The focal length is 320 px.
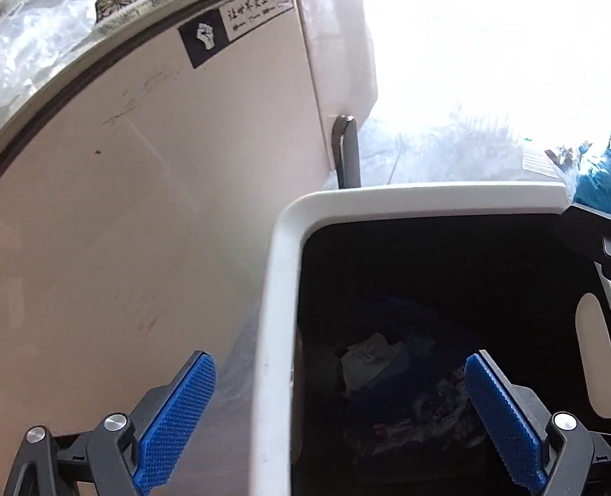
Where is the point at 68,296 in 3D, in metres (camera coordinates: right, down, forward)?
(-0.111, 0.020, 0.120)

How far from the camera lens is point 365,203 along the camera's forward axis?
17.6cm

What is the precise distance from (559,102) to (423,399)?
92.1cm

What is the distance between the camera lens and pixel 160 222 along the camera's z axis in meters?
0.168

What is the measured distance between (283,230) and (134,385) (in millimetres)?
133

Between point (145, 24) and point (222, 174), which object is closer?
point (145, 24)

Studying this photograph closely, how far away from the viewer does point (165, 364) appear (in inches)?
7.59

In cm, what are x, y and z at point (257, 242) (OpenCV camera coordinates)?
(-4.0, -0.5, 26.9)

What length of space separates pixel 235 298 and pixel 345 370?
15.0 centimetres

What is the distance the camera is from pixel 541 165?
0.528 m

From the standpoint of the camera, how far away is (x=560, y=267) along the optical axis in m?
0.166

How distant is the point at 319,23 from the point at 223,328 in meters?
0.276

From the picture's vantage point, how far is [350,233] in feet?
0.598

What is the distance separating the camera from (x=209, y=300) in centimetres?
22.7

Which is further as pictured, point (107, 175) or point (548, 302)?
point (548, 302)

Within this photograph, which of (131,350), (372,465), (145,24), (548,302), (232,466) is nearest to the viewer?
(145,24)

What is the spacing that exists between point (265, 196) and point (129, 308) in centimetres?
14.2

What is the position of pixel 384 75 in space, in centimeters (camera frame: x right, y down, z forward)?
(22.1, -51.6, 84.4)

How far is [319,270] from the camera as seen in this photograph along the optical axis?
201mm

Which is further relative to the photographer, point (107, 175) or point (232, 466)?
point (232, 466)

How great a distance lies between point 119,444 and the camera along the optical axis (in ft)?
0.195

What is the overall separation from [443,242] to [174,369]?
197 mm

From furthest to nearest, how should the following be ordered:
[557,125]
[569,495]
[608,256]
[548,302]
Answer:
1. [557,125]
2. [548,302]
3. [608,256]
4. [569,495]
